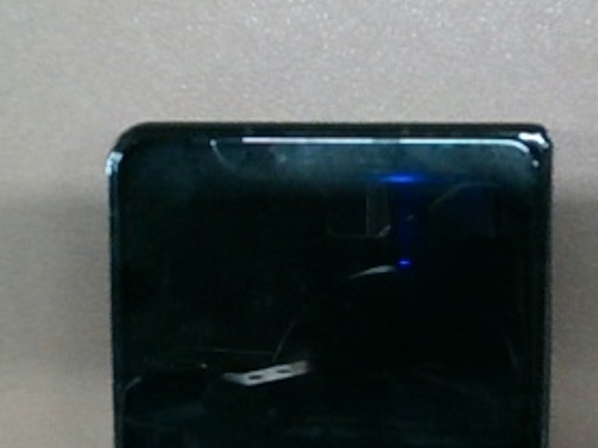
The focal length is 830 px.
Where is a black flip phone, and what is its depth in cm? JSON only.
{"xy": [329, 290], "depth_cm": 12.9}
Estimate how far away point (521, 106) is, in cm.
13.8
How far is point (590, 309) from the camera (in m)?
0.14
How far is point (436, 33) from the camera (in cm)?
13.7
